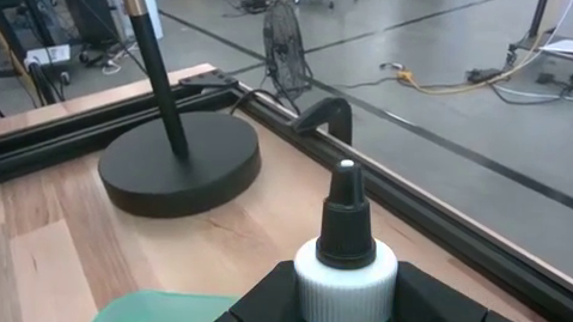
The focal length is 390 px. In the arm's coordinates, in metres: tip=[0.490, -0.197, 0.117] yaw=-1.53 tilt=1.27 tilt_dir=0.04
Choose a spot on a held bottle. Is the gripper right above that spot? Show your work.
Held bottle: pixel (345, 315)
Going straight down, the gripper lands at: (344, 275)
Offset right in the picture ≈ -0.002 m
Offset up in the picture ≈ -0.016 m
Picture right, in the arm's axes = (cos(yaw), sin(yaw)) = (cos(-1.53), sin(-1.53)) = (0.041, -0.999)
Picture up, in the arm's axes = (-sin(yaw), cos(yaw)) = (0.999, 0.041)
Move = offset right × picture right + offset up × picture up = -0.002 × (0.041, -0.999) + (-0.016) × (0.999, 0.041) = (-0.016, 0.001) m
Target = tip + move = (0.490, -0.197) + (-0.016, 0.001) = (0.474, -0.196) m
Length of the move = √((-0.016)² + 0.001²) = 0.016 m
Lined up (within 0.02 m)? 0.016 < 0.02, so yes
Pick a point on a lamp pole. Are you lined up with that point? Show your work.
Lamp pole: pixel (157, 68)
Going straight down, the gripper lands at: (344, 275)
Offset right in the picture ≈ -0.137 m
Offset up in the picture ≈ 0.254 m
Picture right, in the arm's axes = (cos(yaw), sin(yaw)) = (cos(-1.53), sin(-1.53)) = (0.041, -0.999)
Picture up, in the arm's axes = (-sin(yaw), cos(yaw)) = (0.999, 0.041)
Move = offset right × picture right + offset up × picture up = -0.137 × (0.041, -0.999) + 0.254 × (0.999, 0.041) = (0.248, 0.147) m
Target = tip + move = (0.490, -0.197) + (0.248, 0.147) = (0.738, -0.050) m
Length of the move = √(0.248² + 0.147²) = 0.288 m
Lined up (within 0.02 m)? 0.288 ≥ 0.02, so no
